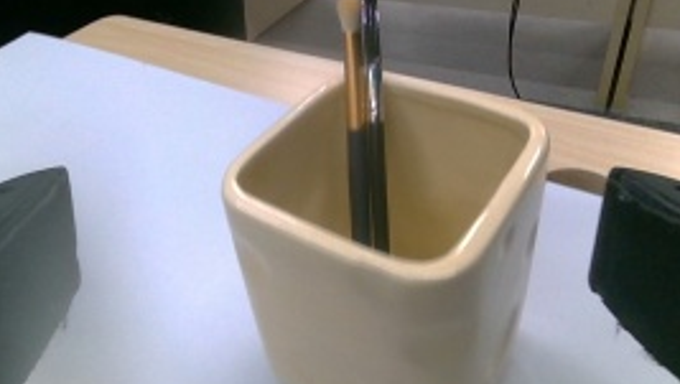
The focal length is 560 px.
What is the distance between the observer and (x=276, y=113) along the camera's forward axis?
1.289 feet

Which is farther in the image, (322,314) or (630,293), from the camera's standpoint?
(322,314)

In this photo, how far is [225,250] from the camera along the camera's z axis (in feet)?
0.974

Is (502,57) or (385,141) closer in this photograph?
(385,141)

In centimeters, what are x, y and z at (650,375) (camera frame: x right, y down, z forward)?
(12.0, 7.1, 23.3)

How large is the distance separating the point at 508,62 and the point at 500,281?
1.565 metres

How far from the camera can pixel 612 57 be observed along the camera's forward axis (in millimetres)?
1393

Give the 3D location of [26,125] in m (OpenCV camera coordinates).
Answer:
(-0.247, -0.052, 0.410)

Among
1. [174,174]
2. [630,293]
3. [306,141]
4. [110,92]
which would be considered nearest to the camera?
[630,293]

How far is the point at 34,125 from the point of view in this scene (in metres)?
0.409

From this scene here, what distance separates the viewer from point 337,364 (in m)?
0.181

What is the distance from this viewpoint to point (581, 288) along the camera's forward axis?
26.5 cm

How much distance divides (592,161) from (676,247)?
0.298 metres

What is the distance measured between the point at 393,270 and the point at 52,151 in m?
0.330

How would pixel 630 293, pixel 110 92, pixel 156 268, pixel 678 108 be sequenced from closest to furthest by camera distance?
pixel 630 293 < pixel 156 268 < pixel 110 92 < pixel 678 108

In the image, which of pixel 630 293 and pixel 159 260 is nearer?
pixel 630 293

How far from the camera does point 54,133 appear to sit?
0.398m

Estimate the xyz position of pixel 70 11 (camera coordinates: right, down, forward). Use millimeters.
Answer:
(-683, -457, 1307)

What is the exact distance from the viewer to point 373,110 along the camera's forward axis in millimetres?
200

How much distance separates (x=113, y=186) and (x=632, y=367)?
292mm

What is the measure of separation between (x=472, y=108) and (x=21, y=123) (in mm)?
373

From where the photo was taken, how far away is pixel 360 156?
20.0cm

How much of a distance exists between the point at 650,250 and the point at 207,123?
34.0 centimetres
